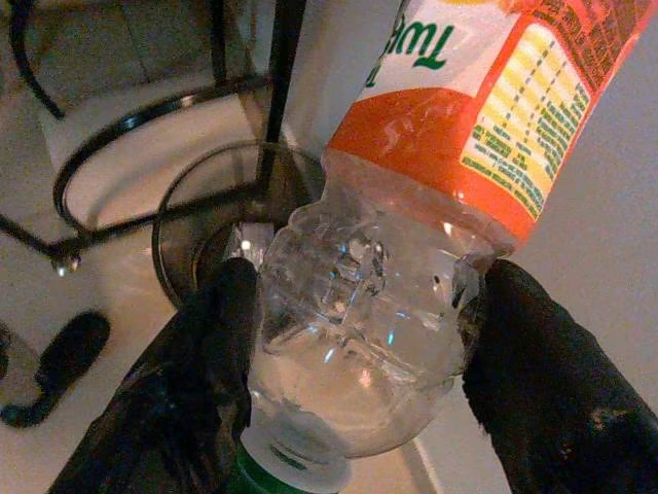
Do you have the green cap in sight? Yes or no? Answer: yes
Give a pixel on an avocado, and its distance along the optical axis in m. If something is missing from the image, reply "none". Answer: none
